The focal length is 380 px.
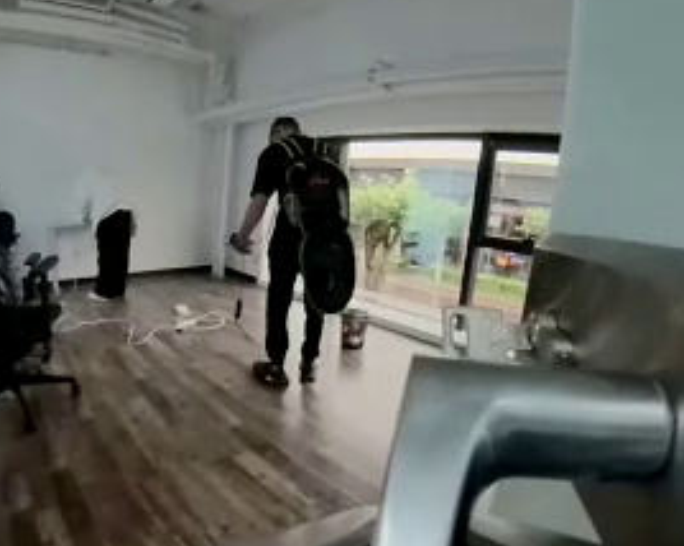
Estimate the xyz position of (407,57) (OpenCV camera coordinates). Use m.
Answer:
(0.482, -1.779, 2.960)

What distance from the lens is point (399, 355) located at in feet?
9.217

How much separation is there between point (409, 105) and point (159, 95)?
317.6 centimetres

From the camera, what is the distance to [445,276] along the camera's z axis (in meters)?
3.350

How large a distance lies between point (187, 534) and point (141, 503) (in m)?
0.253

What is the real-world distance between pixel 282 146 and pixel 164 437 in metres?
1.537

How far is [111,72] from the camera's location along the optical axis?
4.088 metres

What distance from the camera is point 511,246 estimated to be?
9.253 feet

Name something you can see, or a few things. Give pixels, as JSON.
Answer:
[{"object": "lever handle", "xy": [498, 440]}]

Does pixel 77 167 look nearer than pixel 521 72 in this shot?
No

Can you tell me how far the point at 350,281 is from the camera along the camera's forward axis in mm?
1975

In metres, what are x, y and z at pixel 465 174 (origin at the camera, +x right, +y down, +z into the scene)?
(1.017, -0.846, 3.101)

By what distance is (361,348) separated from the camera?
291.2cm

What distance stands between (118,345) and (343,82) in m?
2.633

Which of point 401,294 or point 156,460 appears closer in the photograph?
point 156,460

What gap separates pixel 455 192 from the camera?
10.464 feet

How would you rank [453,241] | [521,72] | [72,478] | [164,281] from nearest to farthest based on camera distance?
[72,478], [521,72], [453,241], [164,281]

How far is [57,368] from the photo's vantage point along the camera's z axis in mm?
2212
